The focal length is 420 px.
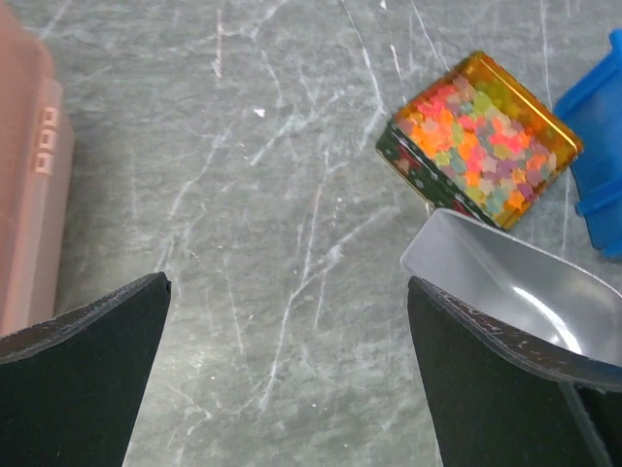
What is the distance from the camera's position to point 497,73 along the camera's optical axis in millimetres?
500

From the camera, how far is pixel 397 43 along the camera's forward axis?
0.553 m

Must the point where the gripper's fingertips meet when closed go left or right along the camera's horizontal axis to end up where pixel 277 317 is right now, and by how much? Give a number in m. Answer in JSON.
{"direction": "left", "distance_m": 0.023}

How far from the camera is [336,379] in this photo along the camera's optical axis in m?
0.392

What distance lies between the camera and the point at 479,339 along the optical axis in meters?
0.089

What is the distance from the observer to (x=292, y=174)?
0.459 m

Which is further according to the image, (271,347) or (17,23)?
(271,347)

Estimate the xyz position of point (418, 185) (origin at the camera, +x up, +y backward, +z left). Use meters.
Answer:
(0.053, -0.469, -0.119)

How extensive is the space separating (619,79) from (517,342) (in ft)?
1.678

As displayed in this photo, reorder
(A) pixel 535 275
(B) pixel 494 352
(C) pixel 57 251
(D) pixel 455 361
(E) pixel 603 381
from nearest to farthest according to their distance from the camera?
(E) pixel 603 381 → (B) pixel 494 352 → (D) pixel 455 361 → (A) pixel 535 275 → (C) pixel 57 251

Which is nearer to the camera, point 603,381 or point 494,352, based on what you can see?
point 603,381

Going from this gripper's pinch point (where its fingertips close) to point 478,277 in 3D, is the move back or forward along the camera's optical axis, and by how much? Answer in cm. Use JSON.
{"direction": "forward", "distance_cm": 11.6}

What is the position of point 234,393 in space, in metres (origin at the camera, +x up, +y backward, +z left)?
(-0.143, -0.373, 0.068)

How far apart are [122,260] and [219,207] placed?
10.5cm

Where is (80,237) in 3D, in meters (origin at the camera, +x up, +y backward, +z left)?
(-0.004, -0.395, 0.221)

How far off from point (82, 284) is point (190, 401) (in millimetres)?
146

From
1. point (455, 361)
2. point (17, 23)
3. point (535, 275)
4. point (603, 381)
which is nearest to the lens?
point (603, 381)

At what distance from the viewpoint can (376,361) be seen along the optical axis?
1.327 feet

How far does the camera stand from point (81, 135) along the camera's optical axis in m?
0.431

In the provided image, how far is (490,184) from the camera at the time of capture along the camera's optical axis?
487mm

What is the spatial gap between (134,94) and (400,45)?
1.116 ft

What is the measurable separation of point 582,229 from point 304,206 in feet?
1.101

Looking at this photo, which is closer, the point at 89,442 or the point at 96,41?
the point at 89,442

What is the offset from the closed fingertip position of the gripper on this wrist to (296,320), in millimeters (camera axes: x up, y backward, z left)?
(-66, -256, 5)

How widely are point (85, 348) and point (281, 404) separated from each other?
31.3 centimetres

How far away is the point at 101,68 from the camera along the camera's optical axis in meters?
0.463

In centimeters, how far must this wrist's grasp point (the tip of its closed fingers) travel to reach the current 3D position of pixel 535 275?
18.4
